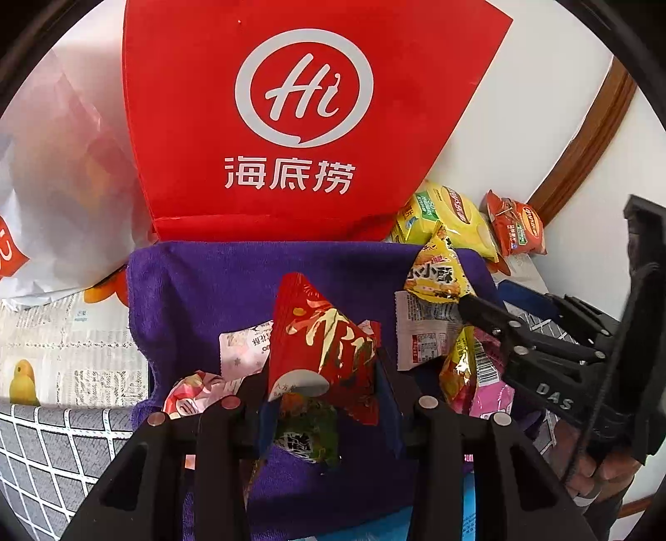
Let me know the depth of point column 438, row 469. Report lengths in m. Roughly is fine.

about 0.05 m

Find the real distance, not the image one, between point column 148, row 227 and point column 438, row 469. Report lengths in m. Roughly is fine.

about 0.27 m

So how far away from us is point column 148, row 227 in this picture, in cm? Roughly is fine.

about 19 cm

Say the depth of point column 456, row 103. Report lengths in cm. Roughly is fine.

about 13 cm

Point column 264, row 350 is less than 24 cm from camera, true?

yes

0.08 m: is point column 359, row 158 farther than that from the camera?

yes

